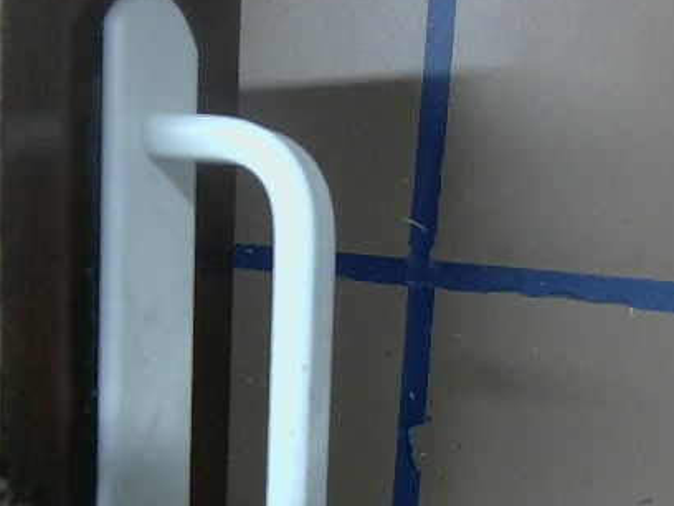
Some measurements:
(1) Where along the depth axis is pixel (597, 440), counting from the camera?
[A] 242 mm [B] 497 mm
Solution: [A] 242 mm
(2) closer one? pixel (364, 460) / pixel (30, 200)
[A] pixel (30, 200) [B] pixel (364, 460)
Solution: [A] pixel (30, 200)
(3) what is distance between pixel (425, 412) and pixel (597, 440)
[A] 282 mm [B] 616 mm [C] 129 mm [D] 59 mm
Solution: [D] 59 mm
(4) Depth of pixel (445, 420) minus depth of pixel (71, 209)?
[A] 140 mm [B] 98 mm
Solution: [A] 140 mm
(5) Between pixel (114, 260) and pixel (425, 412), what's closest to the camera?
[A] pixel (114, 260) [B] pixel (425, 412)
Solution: [A] pixel (114, 260)
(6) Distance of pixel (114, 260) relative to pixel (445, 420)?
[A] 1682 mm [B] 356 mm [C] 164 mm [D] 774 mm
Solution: [C] 164 mm
